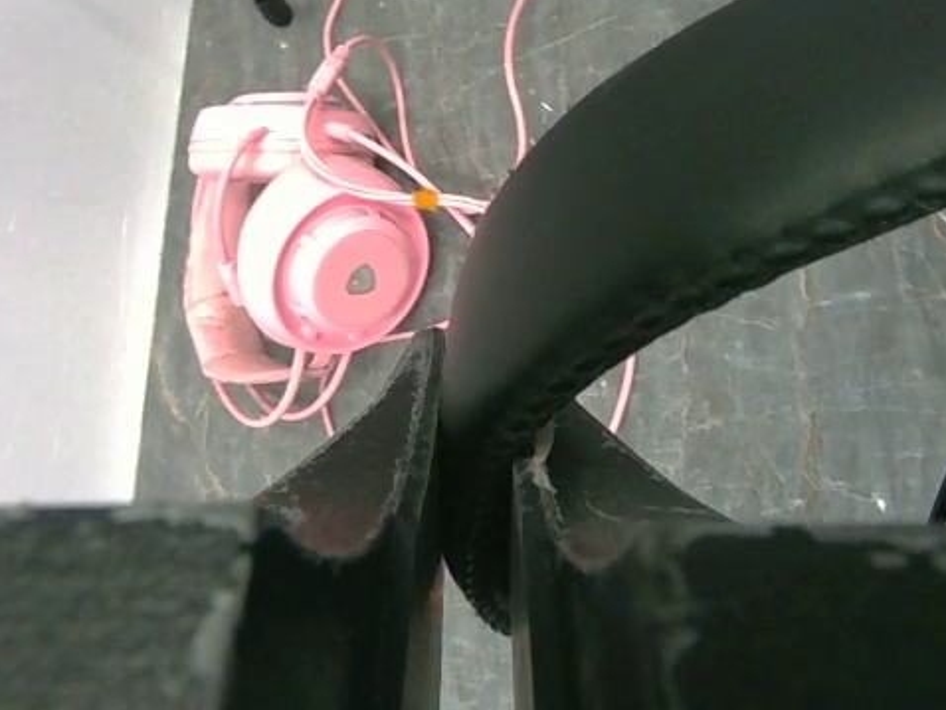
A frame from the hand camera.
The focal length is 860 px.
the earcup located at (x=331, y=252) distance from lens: 42.3 cm.
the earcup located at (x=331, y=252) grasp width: 9.9 cm.
